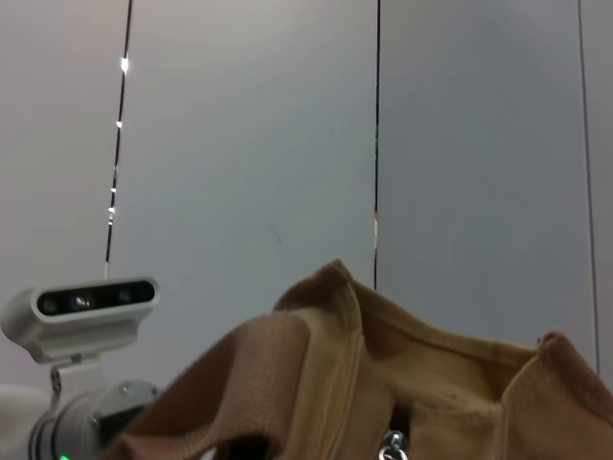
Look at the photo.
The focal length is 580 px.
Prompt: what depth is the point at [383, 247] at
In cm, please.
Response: 91 centimetres

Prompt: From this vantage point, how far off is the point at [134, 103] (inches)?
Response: 32 inches

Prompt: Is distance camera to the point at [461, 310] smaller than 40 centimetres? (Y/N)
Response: N

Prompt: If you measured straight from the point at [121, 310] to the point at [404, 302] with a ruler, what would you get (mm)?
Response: 586 millimetres

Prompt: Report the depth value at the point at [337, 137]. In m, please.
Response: 0.93 metres

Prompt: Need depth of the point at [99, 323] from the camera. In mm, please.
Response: 319 millimetres

